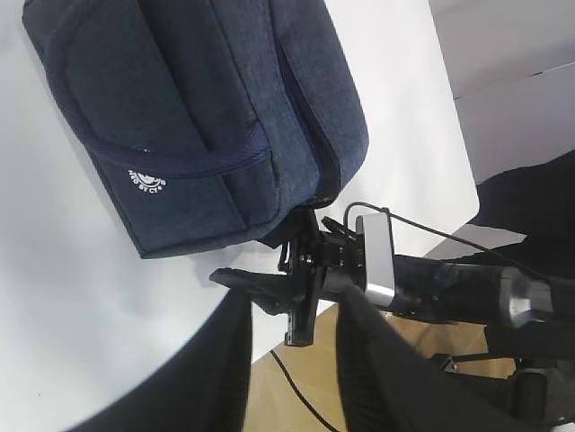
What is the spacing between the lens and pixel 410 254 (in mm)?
744

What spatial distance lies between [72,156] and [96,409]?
21.6cm

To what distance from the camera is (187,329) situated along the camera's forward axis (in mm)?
442

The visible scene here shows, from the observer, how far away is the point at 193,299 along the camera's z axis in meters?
0.45

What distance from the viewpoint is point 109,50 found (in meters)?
0.31

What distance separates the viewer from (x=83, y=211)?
0.39 m

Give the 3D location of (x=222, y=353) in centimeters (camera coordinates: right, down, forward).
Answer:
(-1.2, 2.9, 8.4)

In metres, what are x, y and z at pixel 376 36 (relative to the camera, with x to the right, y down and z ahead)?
(0.154, -0.285, 0.768)

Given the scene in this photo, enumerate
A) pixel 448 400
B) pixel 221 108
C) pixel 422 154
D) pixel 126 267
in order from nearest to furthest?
pixel 448 400, pixel 221 108, pixel 126 267, pixel 422 154

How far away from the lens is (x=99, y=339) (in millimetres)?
384

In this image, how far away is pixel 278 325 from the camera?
523 mm

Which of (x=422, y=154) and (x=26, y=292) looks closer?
(x=26, y=292)

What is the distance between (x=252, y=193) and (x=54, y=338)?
0.20 metres

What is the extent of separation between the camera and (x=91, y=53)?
1.031 feet

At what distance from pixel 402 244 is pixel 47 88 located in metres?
0.56

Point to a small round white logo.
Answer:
[145, 179]

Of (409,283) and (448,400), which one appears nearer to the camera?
(448,400)

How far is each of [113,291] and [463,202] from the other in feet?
2.41
